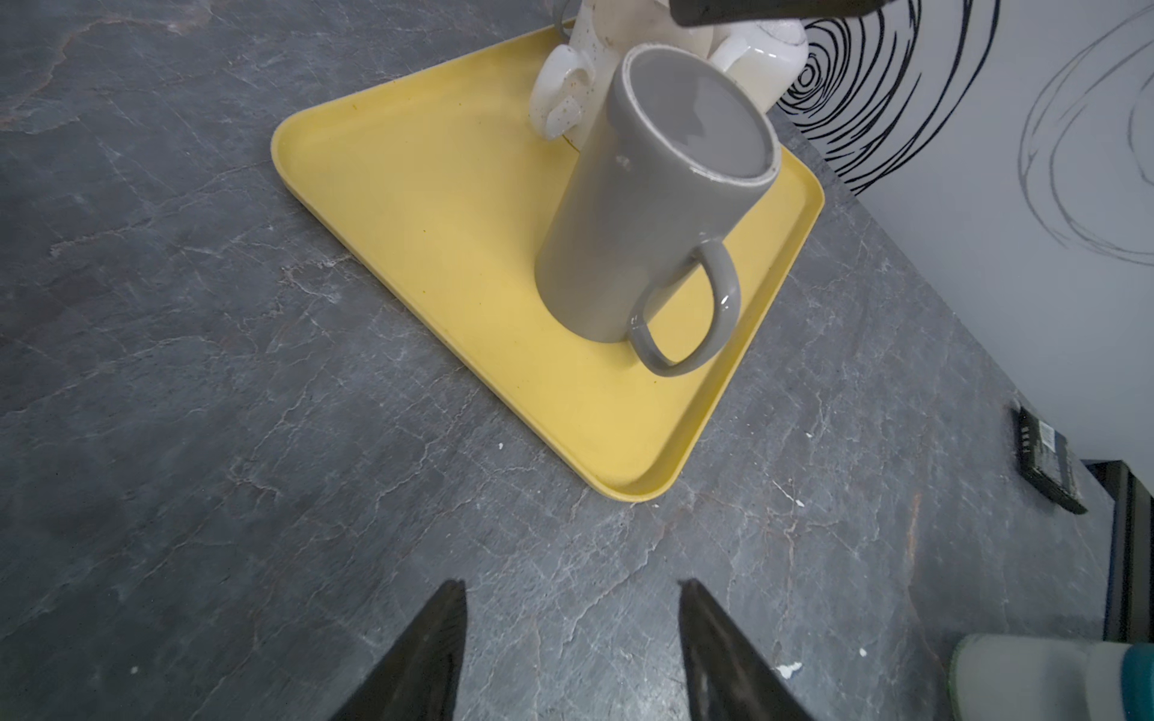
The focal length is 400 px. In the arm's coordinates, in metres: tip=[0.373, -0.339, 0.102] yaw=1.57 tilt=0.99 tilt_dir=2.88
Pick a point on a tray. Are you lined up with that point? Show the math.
Tray: pixel (418, 163)
Going straight down, the gripper lands at: (489, 596)
Gap right in the image ≈ -0.063 m
Gap up in the image ≈ 0.216 m
Image right, in the arm's axes = (cos(yaw), sin(yaw)) = (cos(1.57), sin(1.57)) = (0.001, 1.000)
Image up, in the arm's axes = (-sin(yaw), cos(yaw)) = (-1.000, 0.001)
Move = gap right * image right + gap up * image up = -0.063 * (0.001, 1.000) + 0.216 * (-1.000, 0.001) = (-0.216, -0.063) m
Target = tip + move = (0.373, -0.339) + (-0.216, -0.063) = (0.157, -0.402) m
Distance to move = sqrt((-0.216)^2 + (-0.063)^2) = 0.225 m
Lined up (within 0.02 m)? 0.225 >= 0.02, so no
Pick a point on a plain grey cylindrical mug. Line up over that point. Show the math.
Plain grey cylindrical mug: pixel (679, 161)
Going straight down, the gripper lands at: (489, 596)
Gap right in the image ≈ 0.035 m
Gap up in the image ≈ 0.131 m
Image right, in the arm's axes = (cos(yaw), sin(yaw)) = (cos(1.57), sin(1.57)) = (0.001, 1.000)
Image up, in the arm's axes = (-sin(yaw), cos(yaw)) = (-1.000, 0.001)
Move = gap right * image right + gap up * image up = 0.035 * (0.001, 1.000) + 0.131 * (-1.000, 0.001) = (-0.131, 0.035) m
Target = tip + move = (0.373, -0.339) + (-0.131, 0.035) = (0.242, -0.304) m
Distance to move = sqrt((-0.131)^2 + 0.035^2) = 0.136 m
Lined up before moving (within 0.02 m)? 0.136 >= 0.02, so no
